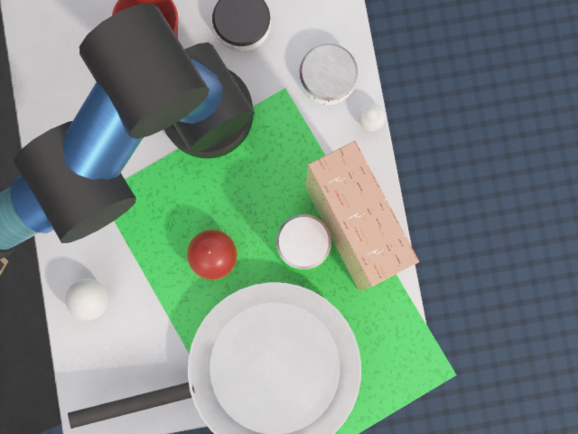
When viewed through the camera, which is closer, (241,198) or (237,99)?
(237,99)

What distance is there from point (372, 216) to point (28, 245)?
1145 mm

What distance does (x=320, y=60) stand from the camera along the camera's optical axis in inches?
52.87

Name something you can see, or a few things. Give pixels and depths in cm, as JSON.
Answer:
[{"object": "ball", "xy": [87, 299], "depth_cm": 128.2}]

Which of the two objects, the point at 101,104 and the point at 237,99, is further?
the point at 237,99

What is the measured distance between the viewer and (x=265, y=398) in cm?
132.0

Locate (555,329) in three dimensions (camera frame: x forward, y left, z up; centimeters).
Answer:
(221.1, -63.4, -26.7)

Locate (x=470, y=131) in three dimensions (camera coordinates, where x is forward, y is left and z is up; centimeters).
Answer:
(226.3, -44.1, 20.8)

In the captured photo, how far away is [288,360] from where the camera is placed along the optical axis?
1.325 m

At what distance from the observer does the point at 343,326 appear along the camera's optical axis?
1.297 metres

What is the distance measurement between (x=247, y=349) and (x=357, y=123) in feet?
1.201

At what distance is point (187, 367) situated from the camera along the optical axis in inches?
52.35

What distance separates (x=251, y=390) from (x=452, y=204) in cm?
106.2

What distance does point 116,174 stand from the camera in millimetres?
1086

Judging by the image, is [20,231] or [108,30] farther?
[20,231]

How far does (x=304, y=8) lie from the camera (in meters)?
1.387

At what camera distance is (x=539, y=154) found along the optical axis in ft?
7.404

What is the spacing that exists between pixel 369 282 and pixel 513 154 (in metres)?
1.231
